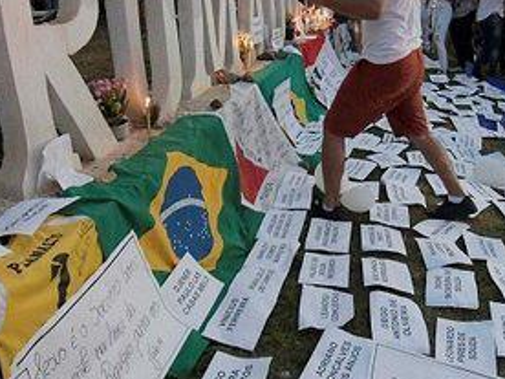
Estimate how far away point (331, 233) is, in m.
3.207
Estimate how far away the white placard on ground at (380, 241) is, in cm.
318.6
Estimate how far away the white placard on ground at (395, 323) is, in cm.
244.3
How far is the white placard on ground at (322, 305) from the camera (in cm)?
256.1
